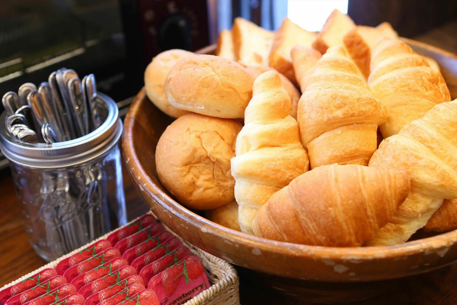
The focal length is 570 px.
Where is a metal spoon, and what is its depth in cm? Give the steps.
Location: (60, 108)
Edge pixels: (50, 74), (70, 139)
Apparent span = √((70 − 50)² + (139 − 74)²) = 68 px
Physical span ≈ 5.7 cm
Distance = focal length × physical span ÷ apparent span = 570 × 5.7 ÷ 68 = 47.8 cm
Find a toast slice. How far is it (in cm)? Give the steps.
Location: (286, 45)
Edge pixels: (279, 72), (296, 24)
Apparent span = √((296 − 279)² + (72 − 24)²) = 51 px
Physical span ≈ 4.9 cm
Distance = focal length × physical span ÷ apparent span = 570 × 4.9 ÷ 51 = 54.8 cm
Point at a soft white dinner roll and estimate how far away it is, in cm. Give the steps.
Location: (198, 160)
Edge pixels: (197, 209), (198, 114)
Apparent span = √((198 − 197)² + (209 − 114)²) = 95 px
Physical span ≈ 7.2 cm
Distance = focal length × physical span ÷ apparent span = 570 × 7.2 ÷ 95 = 43.2 cm
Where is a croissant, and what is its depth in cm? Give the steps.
Location: (266, 148)
Edge pixels: (251, 233), (277, 74)
Apparent span = √((277 − 251)² + (233 − 74)²) = 161 px
Physical span ≈ 11.3 cm
Distance = focal length × physical span ÷ apparent span = 570 × 11.3 ÷ 161 = 40.0 cm
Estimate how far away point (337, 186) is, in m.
0.354
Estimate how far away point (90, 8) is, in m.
0.578
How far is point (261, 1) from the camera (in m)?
0.754
